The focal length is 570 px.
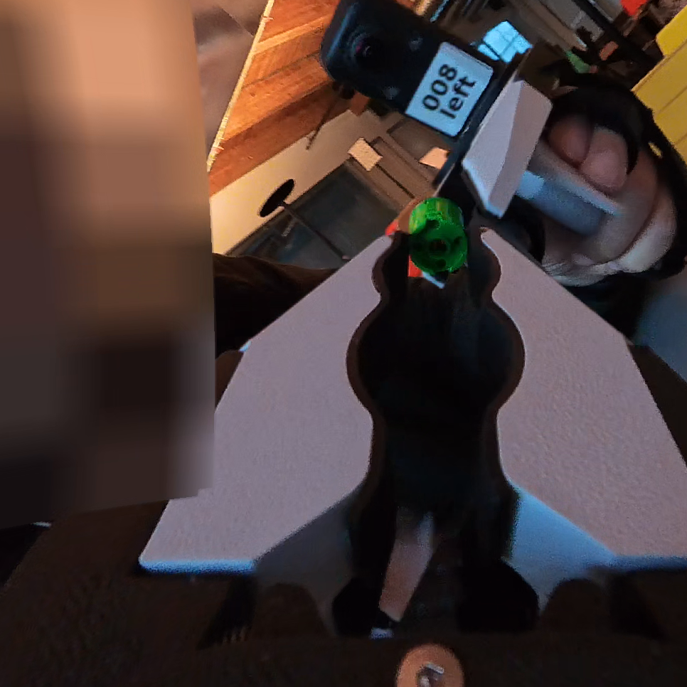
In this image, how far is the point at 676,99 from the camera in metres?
0.342

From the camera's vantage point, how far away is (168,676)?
5.8 centimetres

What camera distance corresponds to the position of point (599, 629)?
0.186 ft

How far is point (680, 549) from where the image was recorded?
2.44 inches

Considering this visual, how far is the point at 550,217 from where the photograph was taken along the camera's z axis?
232mm

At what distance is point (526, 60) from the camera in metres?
0.181

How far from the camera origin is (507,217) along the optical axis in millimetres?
225
